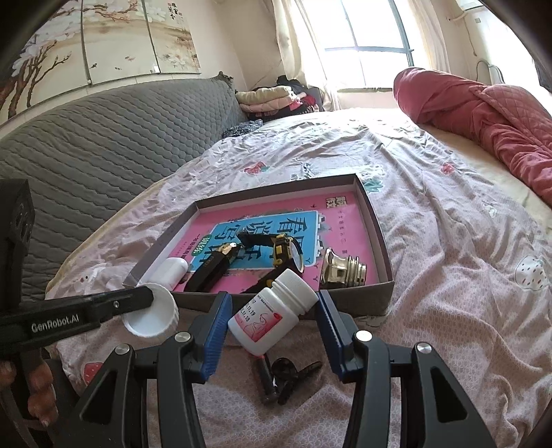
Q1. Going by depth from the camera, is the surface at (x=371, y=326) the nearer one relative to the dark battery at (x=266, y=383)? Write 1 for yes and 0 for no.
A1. 0

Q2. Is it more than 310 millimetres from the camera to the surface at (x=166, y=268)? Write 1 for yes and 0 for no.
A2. 0

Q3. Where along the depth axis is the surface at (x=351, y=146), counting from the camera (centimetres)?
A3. Approximately 53.4 centimetres.

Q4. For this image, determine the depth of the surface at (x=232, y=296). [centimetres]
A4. Approximately 16.7 centimetres.

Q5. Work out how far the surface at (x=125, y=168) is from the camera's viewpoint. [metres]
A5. Approximately 0.672 metres.

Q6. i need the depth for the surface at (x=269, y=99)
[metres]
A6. Approximately 1.583 metres.

